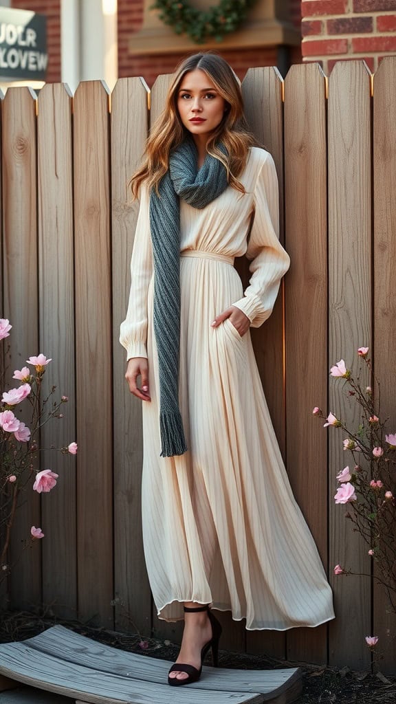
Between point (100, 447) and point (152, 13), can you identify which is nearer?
point (100, 447)

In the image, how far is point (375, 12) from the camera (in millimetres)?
4066

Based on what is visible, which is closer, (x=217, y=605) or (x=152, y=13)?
(x=217, y=605)

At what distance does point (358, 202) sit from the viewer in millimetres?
3375

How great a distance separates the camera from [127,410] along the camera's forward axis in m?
3.79

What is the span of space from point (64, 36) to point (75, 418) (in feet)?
17.5

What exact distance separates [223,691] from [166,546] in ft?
1.87

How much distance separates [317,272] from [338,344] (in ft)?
0.92

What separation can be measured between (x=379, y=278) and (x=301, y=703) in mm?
1534

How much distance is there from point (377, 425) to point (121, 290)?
119 cm

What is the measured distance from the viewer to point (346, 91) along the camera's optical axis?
132 inches

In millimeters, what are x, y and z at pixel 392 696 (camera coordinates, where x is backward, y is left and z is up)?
(-3219, -680, -1202)

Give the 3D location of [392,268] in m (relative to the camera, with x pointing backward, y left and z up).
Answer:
(-3.35, -0.70, 0.30)

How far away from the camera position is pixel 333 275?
3.43 m

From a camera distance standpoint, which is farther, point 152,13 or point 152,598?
point 152,13

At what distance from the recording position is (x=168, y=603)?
3438 millimetres

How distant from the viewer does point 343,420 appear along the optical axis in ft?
11.3

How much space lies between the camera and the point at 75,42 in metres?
8.15

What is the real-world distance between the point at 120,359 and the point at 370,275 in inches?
42.6

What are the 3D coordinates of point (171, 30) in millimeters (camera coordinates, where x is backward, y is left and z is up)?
(-8188, 235, 2851)

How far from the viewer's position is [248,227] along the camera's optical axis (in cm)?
340
